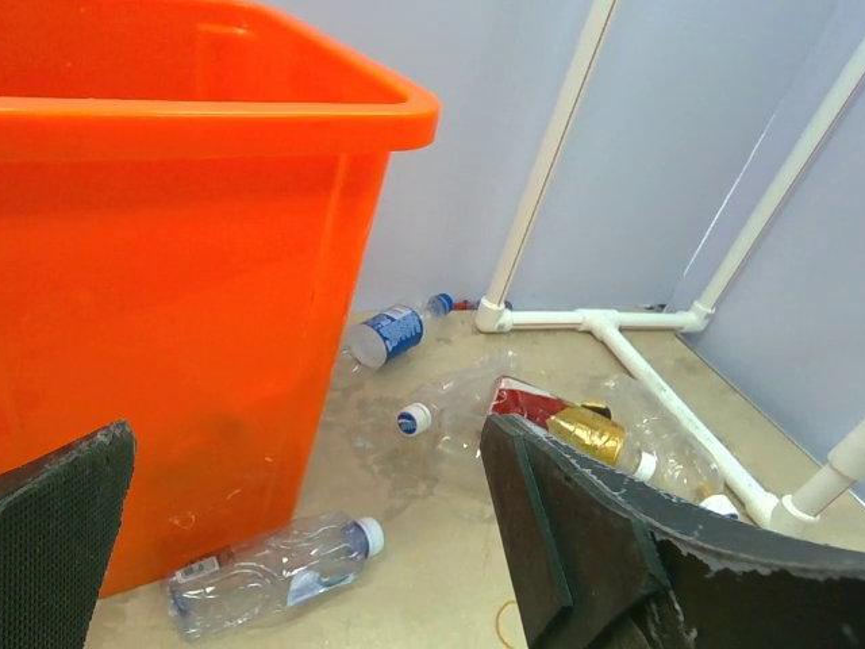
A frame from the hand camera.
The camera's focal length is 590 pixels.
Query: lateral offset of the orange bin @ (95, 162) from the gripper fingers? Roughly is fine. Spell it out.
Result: Ten centimetres to the left
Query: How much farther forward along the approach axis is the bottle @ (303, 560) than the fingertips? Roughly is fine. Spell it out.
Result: Nine centimetres
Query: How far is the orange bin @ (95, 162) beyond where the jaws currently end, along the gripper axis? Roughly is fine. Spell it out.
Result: Thirteen centimetres
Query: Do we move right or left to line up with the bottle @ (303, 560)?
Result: Left
